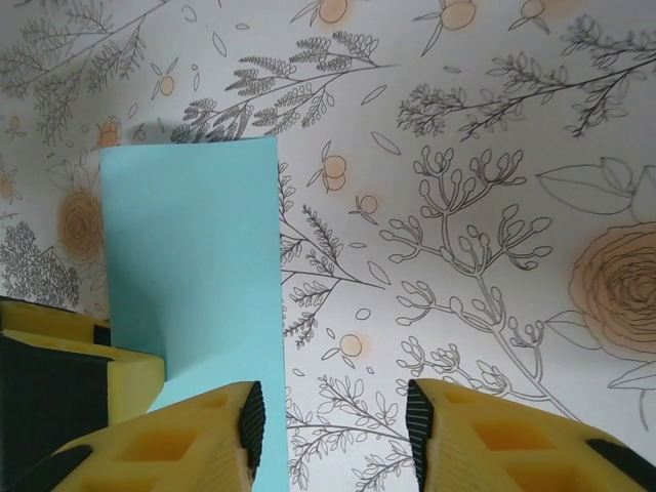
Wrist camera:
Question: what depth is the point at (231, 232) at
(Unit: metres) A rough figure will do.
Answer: Approx. 0.18 m

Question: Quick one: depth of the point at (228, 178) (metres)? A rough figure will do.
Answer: Approx. 0.18 m

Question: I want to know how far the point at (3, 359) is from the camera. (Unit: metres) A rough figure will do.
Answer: Approx. 0.12 m

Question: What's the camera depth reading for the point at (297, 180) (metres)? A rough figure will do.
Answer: Approx. 0.16 m

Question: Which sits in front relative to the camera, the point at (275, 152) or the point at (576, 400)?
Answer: The point at (576, 400)

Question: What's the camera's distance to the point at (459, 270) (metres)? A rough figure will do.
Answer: Approx. 0.14 m

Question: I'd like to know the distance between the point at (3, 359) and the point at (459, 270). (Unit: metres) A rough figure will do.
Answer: Approx. 0.15 m

